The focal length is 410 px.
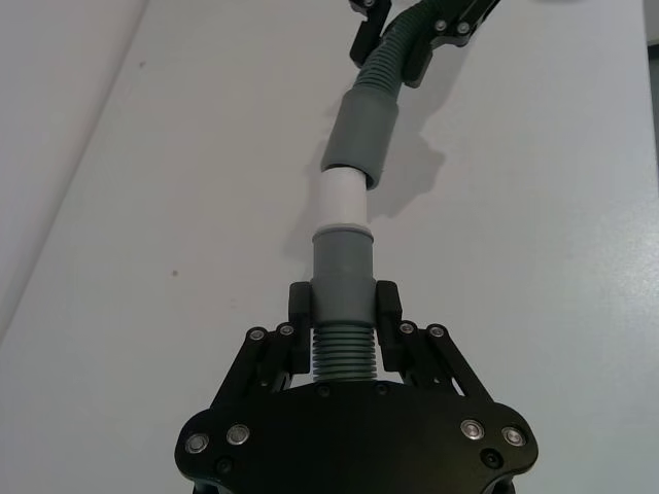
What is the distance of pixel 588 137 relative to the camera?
1.049 ft

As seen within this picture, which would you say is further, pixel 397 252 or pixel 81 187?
pixel 81 187

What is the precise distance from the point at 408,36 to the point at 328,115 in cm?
19.1

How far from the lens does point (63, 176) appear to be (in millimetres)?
444

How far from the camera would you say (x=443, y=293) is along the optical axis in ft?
0.929

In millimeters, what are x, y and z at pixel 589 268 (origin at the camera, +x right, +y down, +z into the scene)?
(180, 13, 277)

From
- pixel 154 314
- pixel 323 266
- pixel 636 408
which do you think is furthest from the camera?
pixel 154 314

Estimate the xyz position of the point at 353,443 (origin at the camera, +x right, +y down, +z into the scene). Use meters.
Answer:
(0.007, 0.051, 0.106)

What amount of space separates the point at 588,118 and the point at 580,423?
237mm

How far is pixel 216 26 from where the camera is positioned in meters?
0.533

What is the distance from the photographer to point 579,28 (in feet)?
1.228

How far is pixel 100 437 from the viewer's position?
0.285 metres

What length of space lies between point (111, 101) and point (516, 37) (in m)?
0.460

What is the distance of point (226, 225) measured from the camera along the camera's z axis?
0.357 m

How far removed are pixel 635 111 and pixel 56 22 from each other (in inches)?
23.55

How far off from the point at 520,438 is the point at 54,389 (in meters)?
0.340

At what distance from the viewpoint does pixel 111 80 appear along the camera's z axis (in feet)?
1.746

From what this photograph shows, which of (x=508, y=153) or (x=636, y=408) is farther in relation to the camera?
(x=508, y=153)

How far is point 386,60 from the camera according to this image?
0.206 m

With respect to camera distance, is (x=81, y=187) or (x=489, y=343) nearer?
(x=489, y=343)

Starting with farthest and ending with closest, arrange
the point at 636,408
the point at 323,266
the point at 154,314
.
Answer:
the point at 154,314 > the point at 636,408 > the point at 323,266

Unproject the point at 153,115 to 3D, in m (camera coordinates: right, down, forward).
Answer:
(-0.202, -0.154, 0.465)

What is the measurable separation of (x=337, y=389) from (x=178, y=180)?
1.110ft
